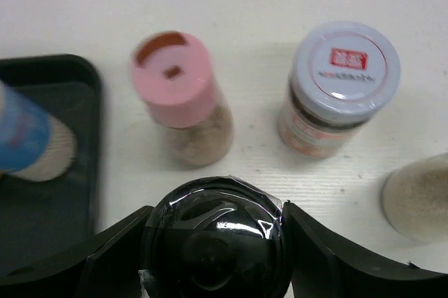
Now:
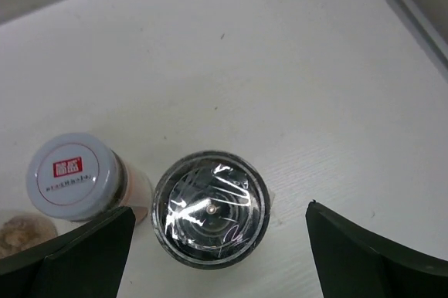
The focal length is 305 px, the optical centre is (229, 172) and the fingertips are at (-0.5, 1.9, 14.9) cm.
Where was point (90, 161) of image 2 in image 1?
[377, 63]
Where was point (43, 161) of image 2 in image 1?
[322, 42]
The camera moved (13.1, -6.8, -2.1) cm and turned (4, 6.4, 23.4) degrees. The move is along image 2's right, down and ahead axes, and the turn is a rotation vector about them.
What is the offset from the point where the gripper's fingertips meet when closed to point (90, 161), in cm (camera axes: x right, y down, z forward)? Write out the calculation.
In image 1: (377, 63)
Lens distortion: small
Corrected for the turn = (377, 63) rotated by (-4, -6.4, -23.4) degrees = (288, 50)
Disparity in x = 288 − 90 = 198 px
Pixels from centre = 288 − 229 = 59 px
Depth = (focal length × move right − pixels from centre × move ahead) / disparity = (305 × 13.1 − 59 × (-2.1)) / 198 = (3995.5 − (-123.9)) / 198 = 4119.4 / 198 = 20.8 cm
Right of the camera = (x − centre x) × depth / focal length = (90 − 229) × 20.8 / 305 = -9.5 cm
Down from the camera = (y − centre y) × depth / focal length = (161 − 172) × 20.8 / 305 = -0.8 cm
From the fingertips = (right, down, depth) − fingertips = (-9.5, -0.8, 20.8) − (-0.5, 1.9, 14.9) = (-9.0, -2.7, 5.9) cm
Would the fingertips close on that exact spot? no
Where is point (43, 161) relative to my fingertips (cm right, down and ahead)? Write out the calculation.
In image 1: (322, 42)
Lens distortion: small
Corrected for the turn = (322, 42) rotated by (-4, -6.4, -23.4) degrees = (233, 50)
Disparity in x = 233 − 43 = 190 px
Pixels from centre = 233 − 229 = 4 px
Depth = (focal length × move right − pixels from centre × move ahead) / disparity = (305 × 13.1 − 4 × (-2.1)) / 190 = (3995.5 − (-8.4)) / 190 = 4003.9 / 190 = 21.1 cm
Right of the camera = (x − centre x) × depth / focal length = (43 − 229) × 21.1 / 305 = -12.9 cm
Down from the camera = (y − centre y) × depth / focal length = (161 − 172) × 21.1 / 305 = -0.8 cm
From the fingertips = (right, down, depth) − fingertips = (-12.9, -0.8, 21.1) − (-0.5, 1.9, 14.9) = (-12.4, -2.7, 6.2) cm
Would the fingertips close on that exact spot? no
